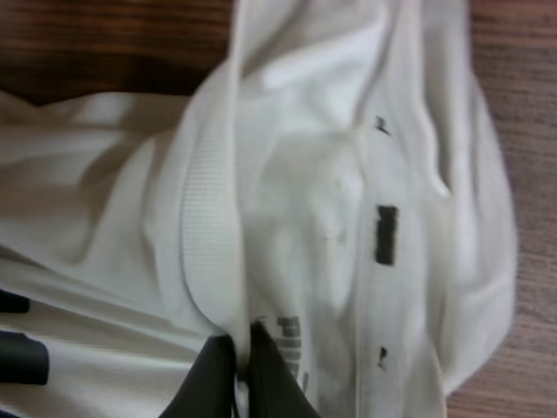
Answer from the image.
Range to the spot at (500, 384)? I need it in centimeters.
14.6 centimeters

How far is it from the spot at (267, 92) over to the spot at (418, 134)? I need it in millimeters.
44 millimeters

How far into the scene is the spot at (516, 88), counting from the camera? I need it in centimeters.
10.7 centimeters

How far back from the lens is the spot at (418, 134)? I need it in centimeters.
10.8 centimeters

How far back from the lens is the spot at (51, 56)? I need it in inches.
4.3 inches

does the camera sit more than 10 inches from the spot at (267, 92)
nope

